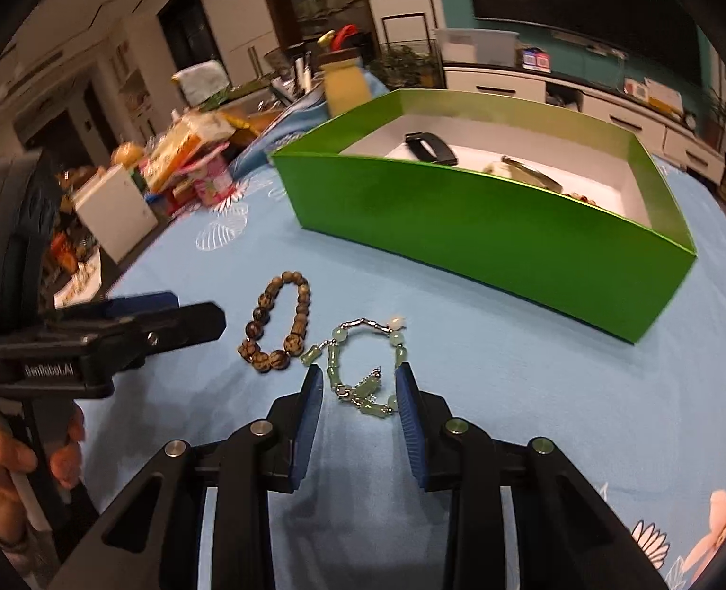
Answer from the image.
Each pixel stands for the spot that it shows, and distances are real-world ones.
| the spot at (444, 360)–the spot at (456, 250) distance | 6 cm |
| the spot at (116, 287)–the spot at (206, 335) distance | 29 cm |
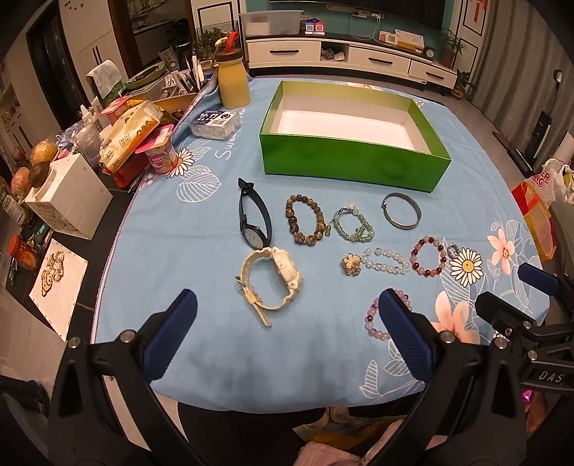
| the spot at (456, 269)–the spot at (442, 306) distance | 6 cm |
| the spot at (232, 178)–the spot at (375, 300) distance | 26 cm |
